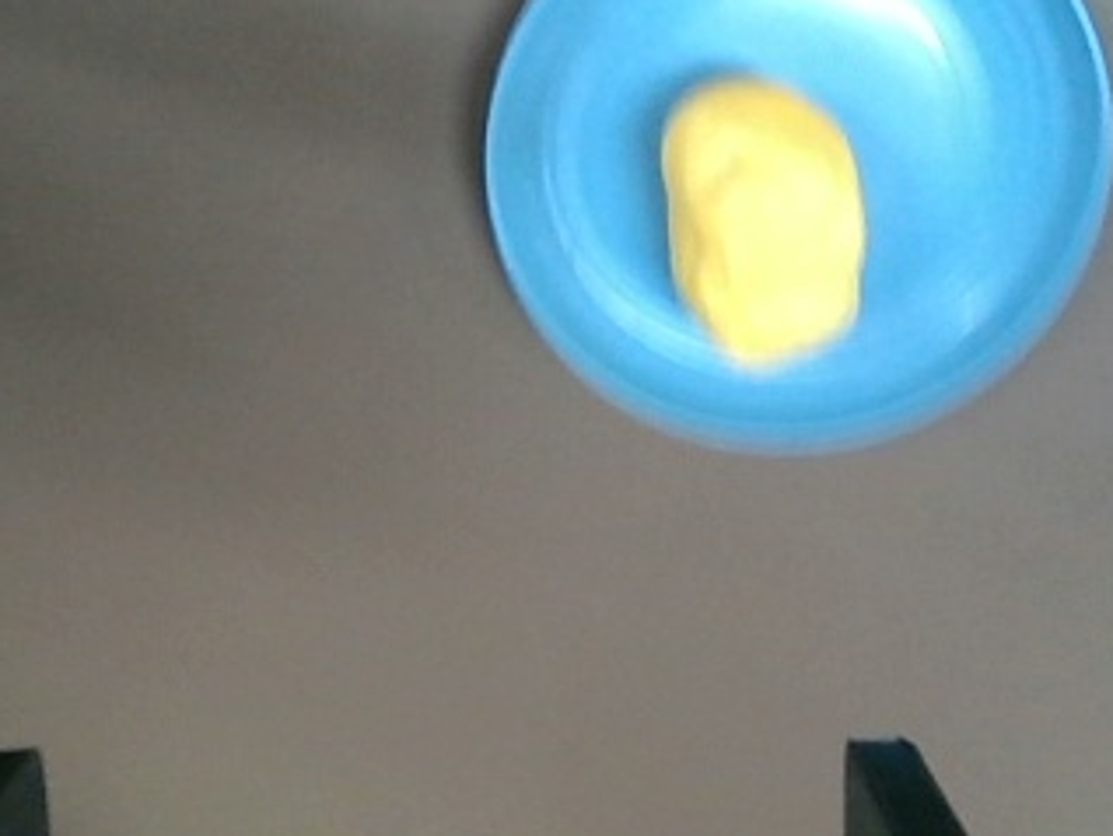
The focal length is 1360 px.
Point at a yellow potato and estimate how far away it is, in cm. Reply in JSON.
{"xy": [757, 166], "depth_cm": 40.3}
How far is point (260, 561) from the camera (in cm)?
51.5
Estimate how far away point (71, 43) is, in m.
0.45
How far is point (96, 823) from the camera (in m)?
0.56
